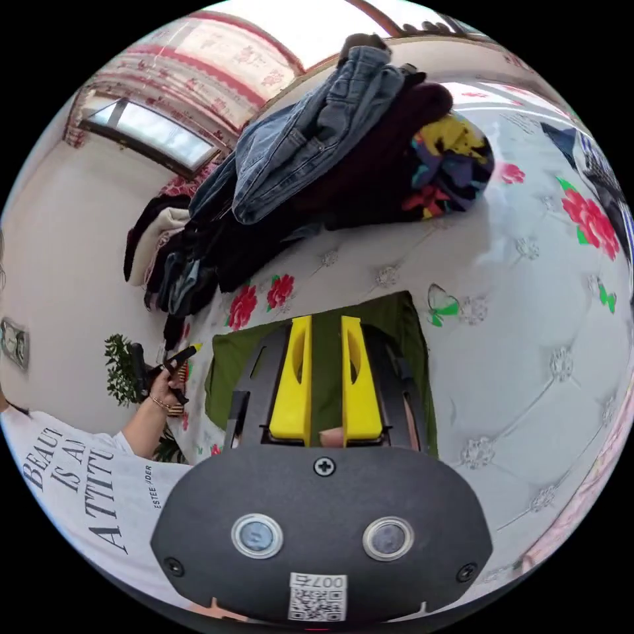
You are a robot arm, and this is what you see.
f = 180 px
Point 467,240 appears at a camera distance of 17.2 cm.
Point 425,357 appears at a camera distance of 17.2 cm.
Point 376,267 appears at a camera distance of 25.1 cm.
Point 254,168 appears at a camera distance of 20.0 cm.
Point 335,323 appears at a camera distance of 26.5 cm.
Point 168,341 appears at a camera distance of 97.5 cm.
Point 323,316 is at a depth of 28.1 cm.
